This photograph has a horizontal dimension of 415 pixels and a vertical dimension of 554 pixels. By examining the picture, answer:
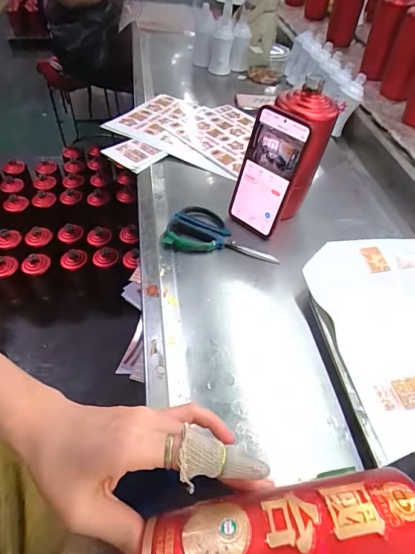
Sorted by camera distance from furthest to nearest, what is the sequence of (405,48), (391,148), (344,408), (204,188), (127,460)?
(405,48) > (391,148) > (204,188) > (344,408) > (127,460)

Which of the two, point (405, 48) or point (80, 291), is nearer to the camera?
point (405, 48)

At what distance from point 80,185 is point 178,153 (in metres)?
0.757

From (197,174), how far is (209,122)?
197mm

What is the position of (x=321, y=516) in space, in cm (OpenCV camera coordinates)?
(6.4, 13.4, 20.0)

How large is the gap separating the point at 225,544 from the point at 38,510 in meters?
0.268

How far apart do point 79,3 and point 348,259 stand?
1.229 metres

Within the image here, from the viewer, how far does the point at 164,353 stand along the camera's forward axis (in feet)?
1.284

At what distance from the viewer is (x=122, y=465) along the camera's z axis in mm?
223

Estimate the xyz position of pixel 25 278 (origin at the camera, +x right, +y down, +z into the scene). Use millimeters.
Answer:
(-540, 4, 1057)

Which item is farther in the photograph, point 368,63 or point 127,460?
point 368,63

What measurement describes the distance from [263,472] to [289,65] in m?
1.037

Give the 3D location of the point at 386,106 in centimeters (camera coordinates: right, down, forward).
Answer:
(43.8, -41.7, 87.6)

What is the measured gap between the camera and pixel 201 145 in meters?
0.705

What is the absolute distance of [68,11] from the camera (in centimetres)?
116.2

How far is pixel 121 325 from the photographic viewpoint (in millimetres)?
1101

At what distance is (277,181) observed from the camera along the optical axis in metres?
0.489

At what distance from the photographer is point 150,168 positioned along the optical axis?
2.048ft

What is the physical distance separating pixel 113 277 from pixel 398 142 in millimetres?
805

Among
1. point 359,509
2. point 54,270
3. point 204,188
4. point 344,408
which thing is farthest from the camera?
point 54,270

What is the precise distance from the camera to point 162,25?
110.1 cm

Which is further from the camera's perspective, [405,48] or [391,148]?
[405,48]

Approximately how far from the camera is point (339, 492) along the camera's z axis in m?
0.211
